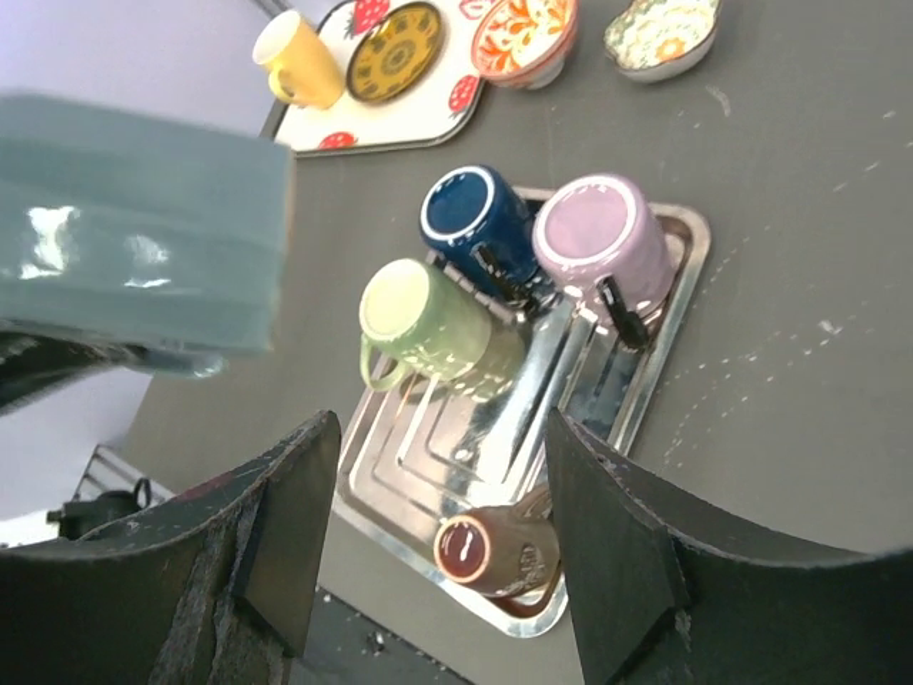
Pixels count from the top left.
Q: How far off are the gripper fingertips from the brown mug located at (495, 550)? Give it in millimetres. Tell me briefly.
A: Right now, the brown mug located at (495, 550) is 229 millimetres from the gripper tips.
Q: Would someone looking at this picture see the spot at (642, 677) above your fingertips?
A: No.
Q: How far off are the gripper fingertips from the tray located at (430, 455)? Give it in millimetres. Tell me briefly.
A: Right now, the tray located at (430, 455) is 358 millimetres from the gripper tips.
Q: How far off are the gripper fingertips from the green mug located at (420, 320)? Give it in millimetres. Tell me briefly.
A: Right now, the green mug located at (420, 320) is 293 millimetres from the gripper tips.
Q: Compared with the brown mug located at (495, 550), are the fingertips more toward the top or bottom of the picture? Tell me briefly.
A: The fingertips are closer to the top edge than the brown mug located at (495, 550).
